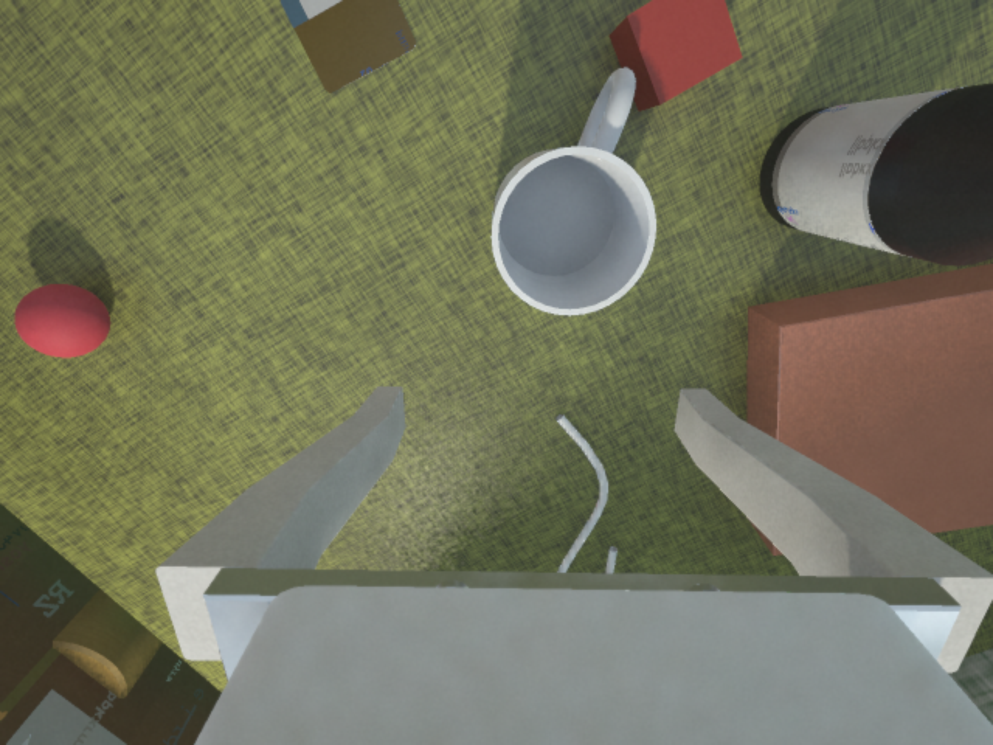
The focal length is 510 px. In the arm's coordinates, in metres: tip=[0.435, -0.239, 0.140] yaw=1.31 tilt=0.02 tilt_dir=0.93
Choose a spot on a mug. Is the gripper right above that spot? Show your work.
Mug: pixel (576, 216)
Going straight down, the gripper lands at: (516, 274)
Error right in the picture ≈ 0.033 m
Error up in the picture ≈ 0.035 m
Picture right, in the arm's axes = (cos(yaw), sin(yaw)) = (cos(1.31), sin(1.31)) = (0.258, 0.966)
Picture up, in the arm's axes = (-sin(yaw), cos(yaw)) = (-0.966, 0.258)
Move = error right * picture right + error up * picture up = 0.033 * (0.258, 0.966) + 0.035 * (-0.966, 0.258) = (-0.025, 0.041) m
New position = tip + move = (0.435, -0.239) + (-0.025, 0.041) = (0.410, -0.198) m
Length of the move = sqrt((-0.025)^2 + 0.041^2) = 0.048 m
Lined up (within 0.02 m)? 0.048 >= 0.02, so no
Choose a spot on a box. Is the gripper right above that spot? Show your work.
Box: pixel (886, 390)
Going straight down, the gripper lands at: (516, 274)
Error right in the picture ≈ 0.212 m
Error up in the picture ≈ -0.058 m
Picture right, in the arm's axes = (cos(yaw), sin(yaw)) = (cos(1.31), sin(1.31)) = (0.258, 0.966)
Picture up, in the arm's axes = (-sin(yaw), cos(yaw)) = (-0.966, 0.258)
Move = error right * picture right + error up * picture up = 0.212 * (0.258, 0.966) + (-0.058) * (-0.966, 0.258) = (0.111, 0.190) m
New position = tip + move = (0.435, -0.239) + (0.111, 0.190) = (0.546, -0.049) m
Length of the move = sqrt(0.111^2 + 0.190^2) = 0.220 m
Lined up (within 0.02 m)? 0.220 >= 0.02, so no
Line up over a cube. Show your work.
Cube: pixel (674, 47)
Going straight down, the gripper lands at: (516, 274)
Error right in the picture ≈ 0.068 m
Error up in the picture ≈ 0.111 m
Picture right, in the arm's axes = (cos(yaw), sin(yaw)) = (cos(1.31), sin(1.31)) = (0.258, 0.966)
Picture up, in the arm's axes = (-sin(yaw), cos(yaw)) = (-0.966, 0.258)
Move = error right * picture right + error up * picture up = 0.068 * (0.258, 0.966) + 0.111 * (-0.966, 0.258) = (-0.090, 0.094) m
New position = tip + move = (0.435, -0.239) + (-0.090, 0.094) = (0.345, -0.145) m
Length of the move = sqrt((-0.090)^2 + 0.094^2) = 0.130 m
Lined up already (within 0.02 m)? 0.130 >= 0.02, so no
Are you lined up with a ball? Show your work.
Ball: pixel (62, 320)
Going straight down, the gripper lands at: (516, 274)
Error right in the picture ≈ -0.251 m
Error up in the picture ≈ -0.016 m
Picture right, in the arm's axes = (cos(yaw), sin(yaw)) = (cos(1.31), sin(1.31)) = (0.258, 0.966)
Picture up, in the arm's axes = (-sin(yaw), cos(yaw)) = (-0.966, 0.258)
Move = error right * picture right + error up * picture up = -0.251 * (0.258, 0.966) + (-0.016) * (-0.966, 0.258) = (-0.049, -0.247) m
New position = tip + move = (0.435, -0.239) + (-0.049, -0.247) = (0.386, -0.486) m
Length of the move = sqrt((-0.049)^2 + (-0.247)^2) = 0.252 m
Lined up (within 0.02 m)? 0.252 >= 0.02, so no
